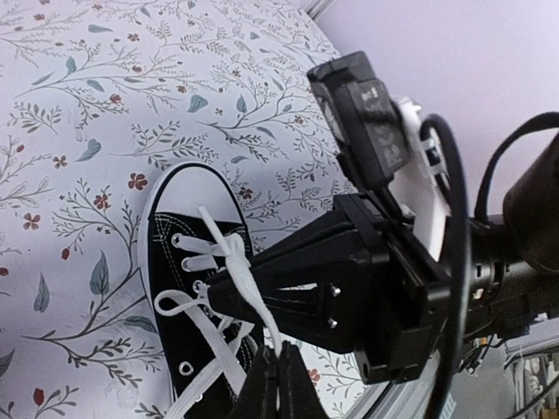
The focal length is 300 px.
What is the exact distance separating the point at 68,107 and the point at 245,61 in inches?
10.15

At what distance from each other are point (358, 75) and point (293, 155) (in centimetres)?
26.0

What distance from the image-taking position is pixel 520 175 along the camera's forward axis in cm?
46.4

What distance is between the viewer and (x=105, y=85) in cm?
24.3

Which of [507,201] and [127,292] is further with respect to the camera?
[127,292]

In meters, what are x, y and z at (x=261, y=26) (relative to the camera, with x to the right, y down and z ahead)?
(-0.028, -0.325, 0.475)

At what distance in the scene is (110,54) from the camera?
0.856 feet

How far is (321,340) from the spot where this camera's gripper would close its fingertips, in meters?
0.055

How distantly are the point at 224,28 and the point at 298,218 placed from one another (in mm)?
322

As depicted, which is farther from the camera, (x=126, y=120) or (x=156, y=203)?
(x=126, y=120)

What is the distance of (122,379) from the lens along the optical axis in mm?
156

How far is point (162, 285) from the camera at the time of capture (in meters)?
0.172

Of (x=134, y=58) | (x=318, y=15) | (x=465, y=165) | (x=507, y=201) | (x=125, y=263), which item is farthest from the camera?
(x=318, y=15)

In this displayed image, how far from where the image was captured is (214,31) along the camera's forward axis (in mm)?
385

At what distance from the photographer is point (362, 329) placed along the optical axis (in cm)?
13.2

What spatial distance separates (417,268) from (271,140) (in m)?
0.260

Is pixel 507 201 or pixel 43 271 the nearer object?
pixel 507 201

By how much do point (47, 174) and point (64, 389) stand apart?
0.156 meters

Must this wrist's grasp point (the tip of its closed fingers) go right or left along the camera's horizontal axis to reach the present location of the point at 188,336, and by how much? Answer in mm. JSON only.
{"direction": "left", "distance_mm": 54}

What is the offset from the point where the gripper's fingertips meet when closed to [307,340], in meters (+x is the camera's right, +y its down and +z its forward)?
(0.015, 0.018, 0.050)

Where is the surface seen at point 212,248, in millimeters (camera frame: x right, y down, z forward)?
(-43, 29, 195)

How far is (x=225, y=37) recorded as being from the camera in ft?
1.289

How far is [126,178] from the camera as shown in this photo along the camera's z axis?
221 millimetres

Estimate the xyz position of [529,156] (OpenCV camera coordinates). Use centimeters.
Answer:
(50.5, -9.8, 44.2)

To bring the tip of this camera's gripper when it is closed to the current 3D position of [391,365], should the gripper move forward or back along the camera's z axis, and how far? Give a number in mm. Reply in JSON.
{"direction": "forward", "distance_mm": 18}

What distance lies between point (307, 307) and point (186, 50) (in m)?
0.335

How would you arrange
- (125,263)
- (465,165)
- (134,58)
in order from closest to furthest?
(125,263) < (134,58) < (465,165)
